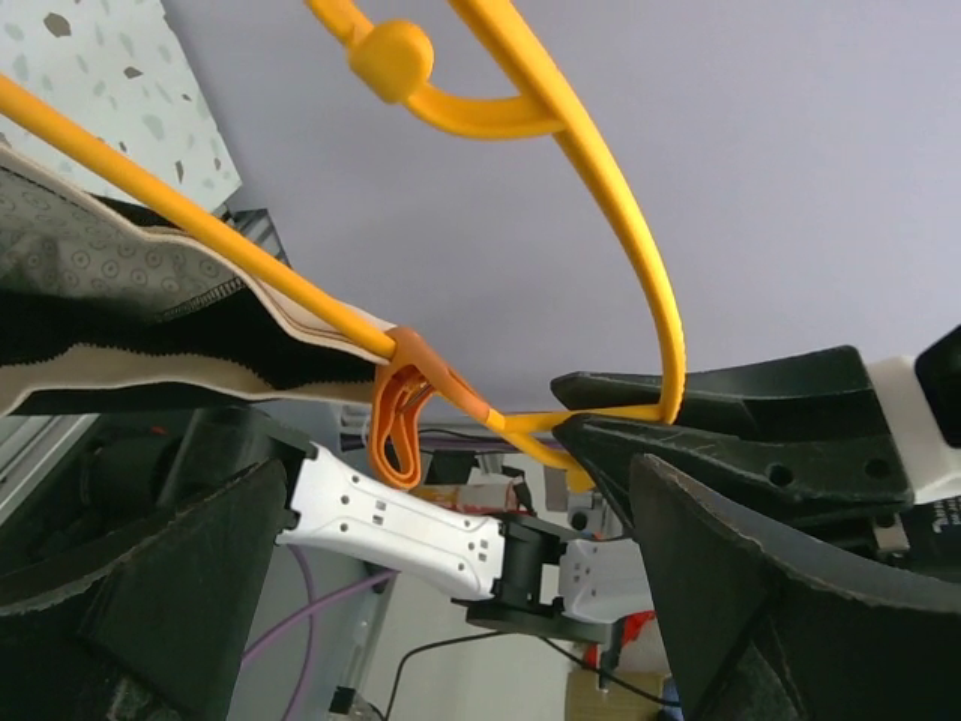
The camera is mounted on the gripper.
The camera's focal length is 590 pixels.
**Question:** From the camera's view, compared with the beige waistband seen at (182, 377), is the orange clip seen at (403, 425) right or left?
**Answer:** right

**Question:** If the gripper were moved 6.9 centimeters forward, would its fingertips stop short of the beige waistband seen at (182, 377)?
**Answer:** No.

